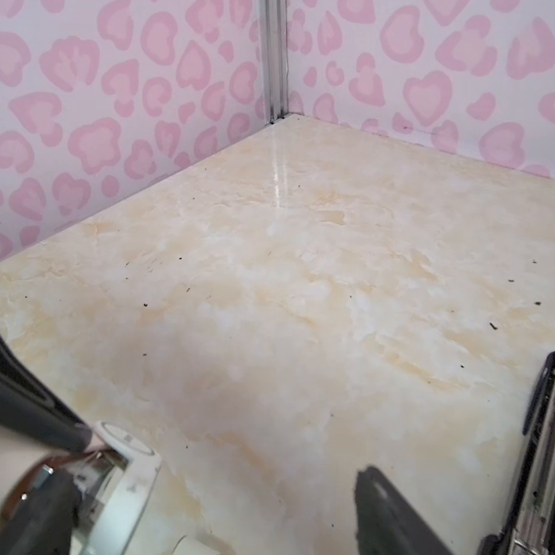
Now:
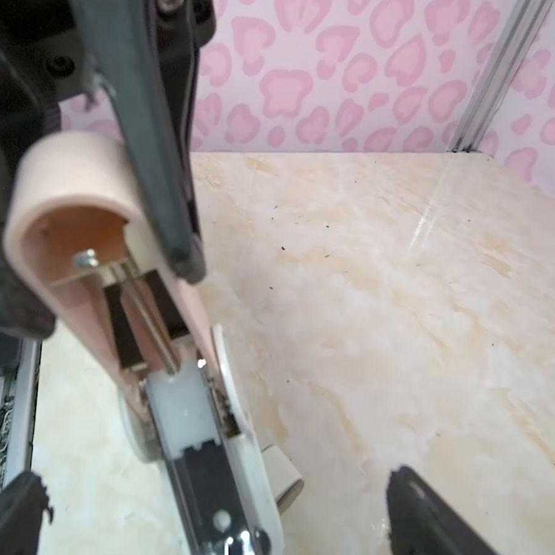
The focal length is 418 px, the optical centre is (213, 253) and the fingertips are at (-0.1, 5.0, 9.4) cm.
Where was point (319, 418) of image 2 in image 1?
[226, 467]
